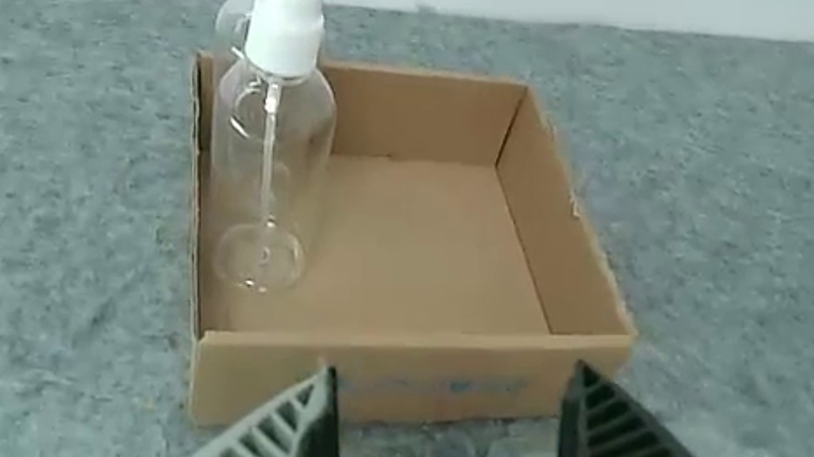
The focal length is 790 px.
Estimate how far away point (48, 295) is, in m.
0.361
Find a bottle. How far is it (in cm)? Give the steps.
Pixel: (276, 105)
Opposite edges: (216, 102), (335, 114)
Size in the image = sqrt((335 - 216)^2 + (114 - 102)^2) = 120 px
Real size ≈ 5.2 cm
Distance from the camera = focal length * real size / size in the image = 790 * 5.2 / 120 = 34.2 cm
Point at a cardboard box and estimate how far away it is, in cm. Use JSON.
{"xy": [455, 292], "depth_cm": 43.3}
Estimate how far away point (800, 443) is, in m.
0.417
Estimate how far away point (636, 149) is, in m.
0.535
